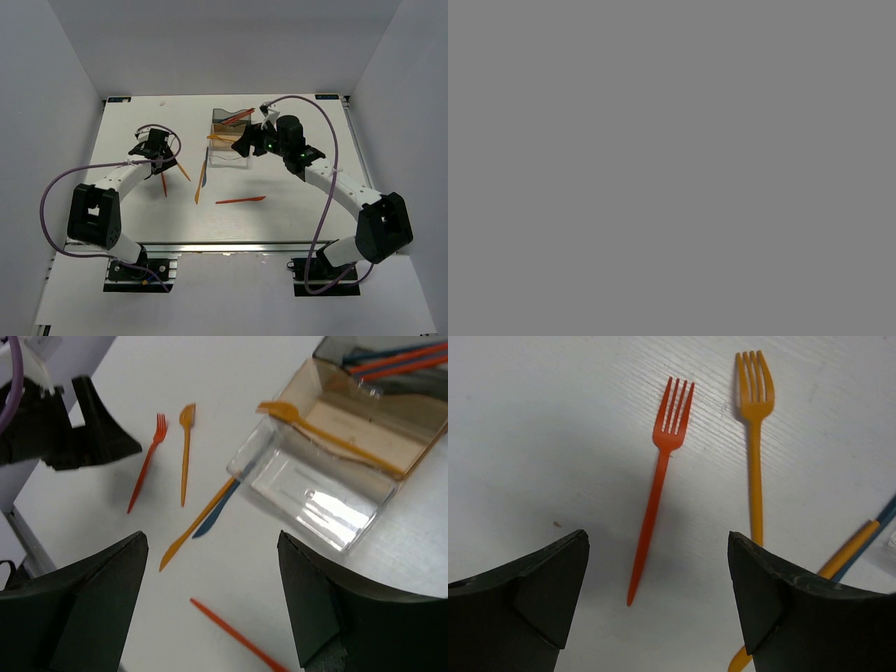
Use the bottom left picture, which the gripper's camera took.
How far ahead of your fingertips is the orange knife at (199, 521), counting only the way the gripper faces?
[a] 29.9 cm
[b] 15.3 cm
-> b
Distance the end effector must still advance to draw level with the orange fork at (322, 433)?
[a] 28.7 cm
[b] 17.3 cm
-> b
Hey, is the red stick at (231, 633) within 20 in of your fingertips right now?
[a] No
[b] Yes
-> b
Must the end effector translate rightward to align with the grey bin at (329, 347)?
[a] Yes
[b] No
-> a
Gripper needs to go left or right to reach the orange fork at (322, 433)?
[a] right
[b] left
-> a
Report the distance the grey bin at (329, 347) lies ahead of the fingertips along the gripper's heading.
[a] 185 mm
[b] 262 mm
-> b
